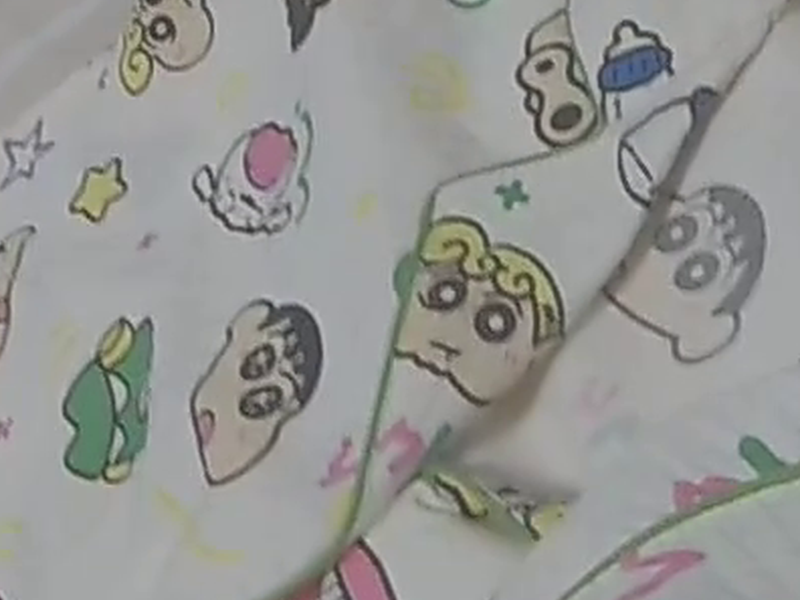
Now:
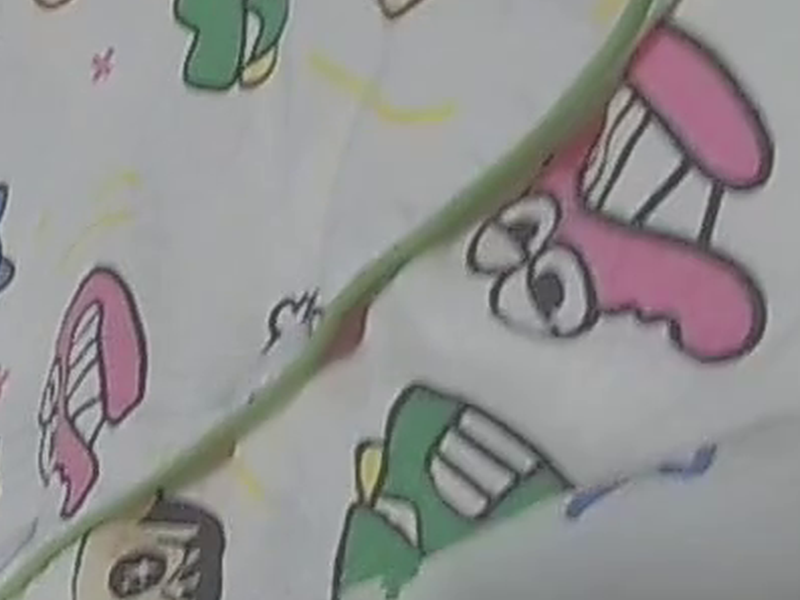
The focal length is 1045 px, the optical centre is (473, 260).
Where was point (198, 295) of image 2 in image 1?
out of view
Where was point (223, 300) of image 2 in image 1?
out of view
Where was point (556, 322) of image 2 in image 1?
out of view
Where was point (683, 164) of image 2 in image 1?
out of view
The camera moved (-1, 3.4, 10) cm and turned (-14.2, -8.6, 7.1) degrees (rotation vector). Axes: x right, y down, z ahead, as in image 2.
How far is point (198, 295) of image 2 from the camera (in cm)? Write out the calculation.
Same point in image 1: out of view, so can't triangulate
Estimated depth ≈ 18.8 cm
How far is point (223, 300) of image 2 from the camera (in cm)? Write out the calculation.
Same point in image 1: out of view, so can't triangulate
Estimated depth ≈ 18.4 cm
